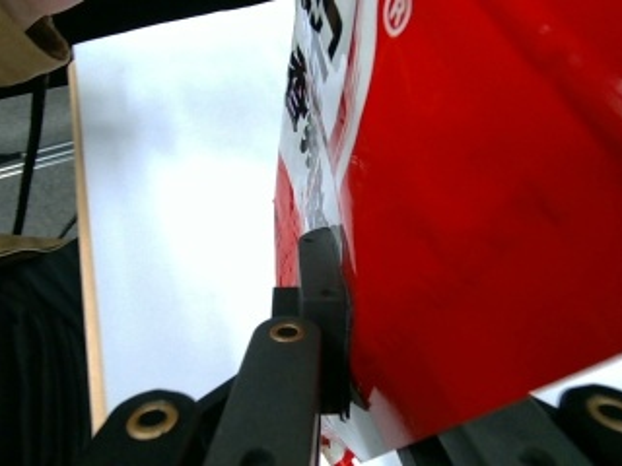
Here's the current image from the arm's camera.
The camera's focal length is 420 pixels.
range to the surface at (203, 113)	42.1 centimeters
the surface at (269, 59) behind the red snack bag at (531, 195) (depth)	42.4 centimeters
camera range to the surface at (61, 399)	32.2 centimeters
the surface at (218, 70) behind the surface at (103, 251) (depth)	12.4 centimeters
the surface at (162, 228) z distance from camera	34.6 centimeters
